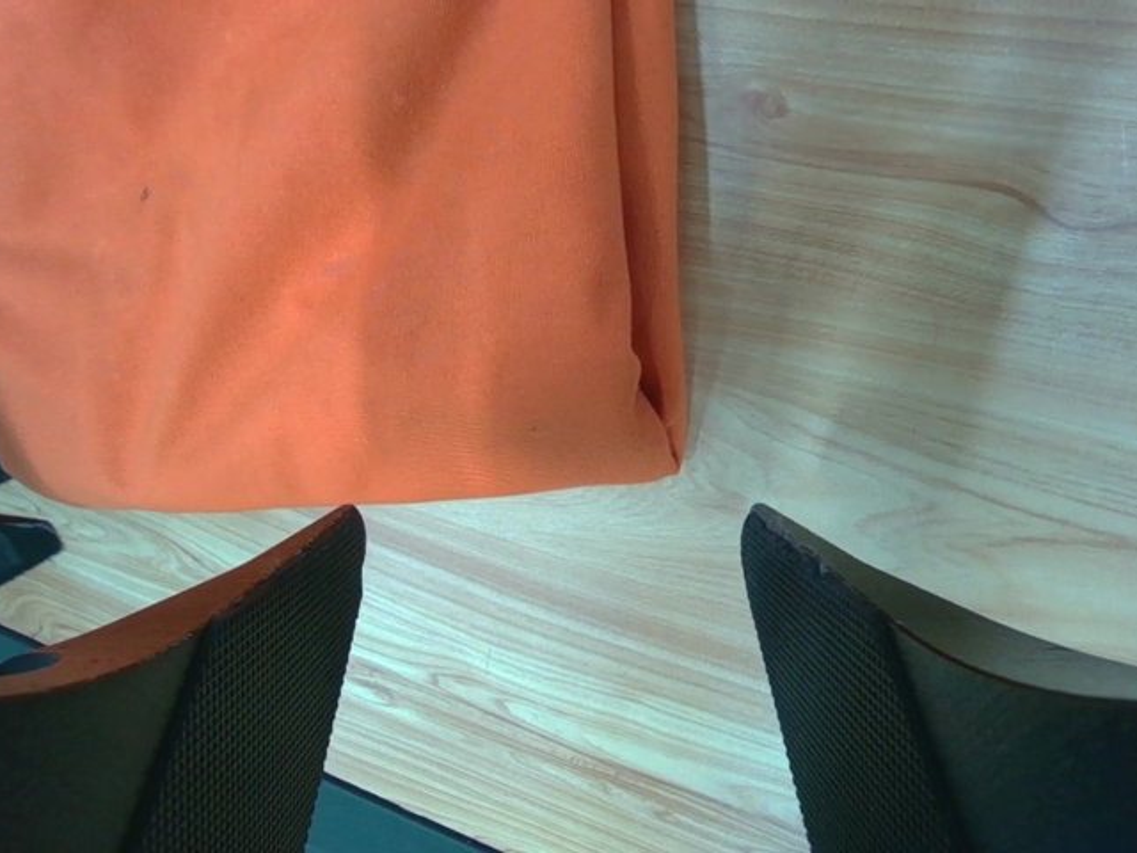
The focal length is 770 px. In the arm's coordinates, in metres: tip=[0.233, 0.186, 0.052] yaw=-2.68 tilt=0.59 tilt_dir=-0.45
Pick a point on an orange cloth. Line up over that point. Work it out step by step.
Orange cloth: pixel (288, 217)
Where the gripper would land: (599, 459)
Error right in the image ~ -0.070 m
Error up in the image ~ 0.049 m
Image right, in the arm's axes = (cos(yaw), sin(yaw)) = (cos(-2.68), sin(-2.68)) = (-0.895, -0.445)
Image up, in the arm's axes = (-sin(yaw), cos(yaw)) = (0.445, -0.895)
Move = error right * image right + error up * image up = -0.070 * (-0.895, -0.445) + 0.049 * (0.445, -0.895) = (0.084, -0.013) m
Target = tip + move = (0.233, 0.186) + (0.084, -0.013) = (0.317, 0.173) m
Distance to move = sqrt(0.084**2 + (-0.013)**2) = 0.085 m
Lined up before moving (within 0.02 m)? 0.085 >= 0.02, so no
